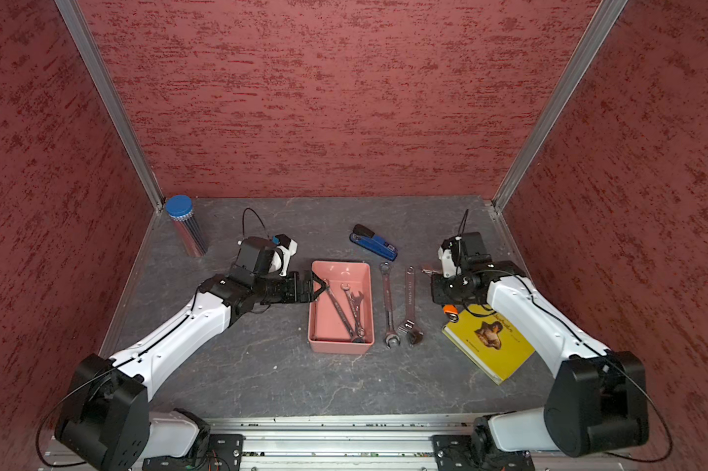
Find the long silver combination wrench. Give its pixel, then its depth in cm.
(389, 333), 95.0 cm
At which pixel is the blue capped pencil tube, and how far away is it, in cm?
(180, 208), 93.5 cm
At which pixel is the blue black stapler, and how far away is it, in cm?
(361, 235), 110.7 cm
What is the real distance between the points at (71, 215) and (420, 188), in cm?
102.1
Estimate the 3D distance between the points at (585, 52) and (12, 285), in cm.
134.2
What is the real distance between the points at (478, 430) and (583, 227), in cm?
57.3
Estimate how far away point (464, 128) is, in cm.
105.3
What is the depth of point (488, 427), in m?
0.659
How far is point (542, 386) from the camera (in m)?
0.856
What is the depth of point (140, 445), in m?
0.451
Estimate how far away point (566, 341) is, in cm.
47.2
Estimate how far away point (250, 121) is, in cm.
102.7
